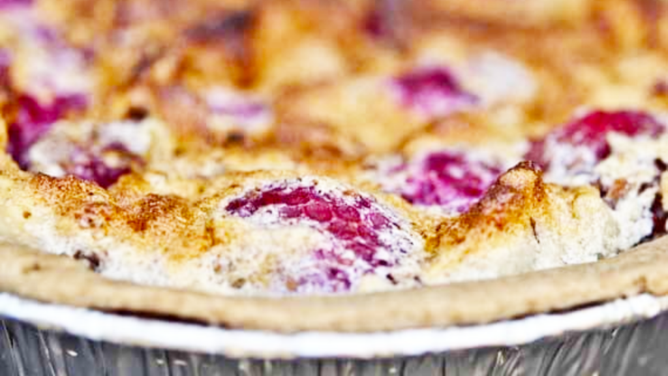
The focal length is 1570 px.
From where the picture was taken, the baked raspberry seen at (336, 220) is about 17.6 centimeters away.
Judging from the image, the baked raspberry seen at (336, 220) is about 2.0 centimeters long.
